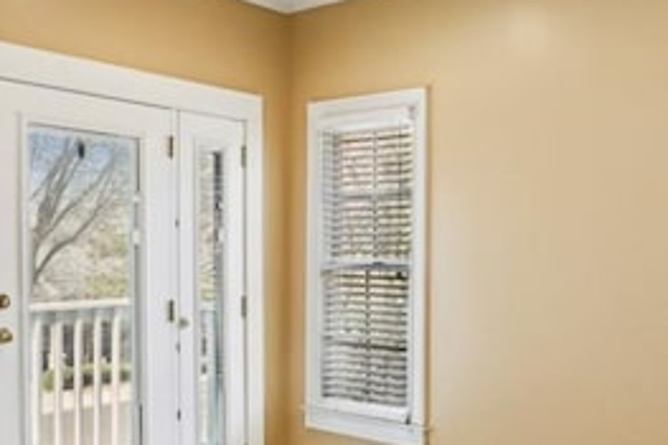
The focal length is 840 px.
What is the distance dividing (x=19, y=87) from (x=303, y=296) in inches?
69.6

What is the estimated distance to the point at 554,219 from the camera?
3568 millimetres

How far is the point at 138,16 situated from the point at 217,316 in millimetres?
1501

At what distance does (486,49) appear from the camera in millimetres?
3849

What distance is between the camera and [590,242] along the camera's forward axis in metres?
3.44

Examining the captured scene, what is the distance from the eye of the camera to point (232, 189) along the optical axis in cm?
444

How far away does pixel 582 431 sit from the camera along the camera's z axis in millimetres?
3444

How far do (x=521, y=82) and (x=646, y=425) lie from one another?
1586 millimetres

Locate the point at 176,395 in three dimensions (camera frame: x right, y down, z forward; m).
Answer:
(-0.75, 0.84, 4.14)

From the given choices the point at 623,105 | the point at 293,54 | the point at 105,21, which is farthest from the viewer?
the point at 293,54

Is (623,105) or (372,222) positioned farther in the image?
(372,222)

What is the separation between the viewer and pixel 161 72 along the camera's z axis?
13.6 ft

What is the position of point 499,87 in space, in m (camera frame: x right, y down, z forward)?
(0.76, -0.61, 3.79)

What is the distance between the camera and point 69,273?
3804 millimetres

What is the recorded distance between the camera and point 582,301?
11.4ft

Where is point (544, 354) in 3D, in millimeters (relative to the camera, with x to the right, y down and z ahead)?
(938, 585, 3589)

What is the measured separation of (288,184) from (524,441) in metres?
1.94

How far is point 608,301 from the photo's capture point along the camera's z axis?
11.1 ft

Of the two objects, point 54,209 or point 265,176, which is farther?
point 265,176

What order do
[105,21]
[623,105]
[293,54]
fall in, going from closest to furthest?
[623,105] → [105,21] → [293,54]

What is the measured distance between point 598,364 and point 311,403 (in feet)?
5.62

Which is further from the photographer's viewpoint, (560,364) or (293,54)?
(293,54)

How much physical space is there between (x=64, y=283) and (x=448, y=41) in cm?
206
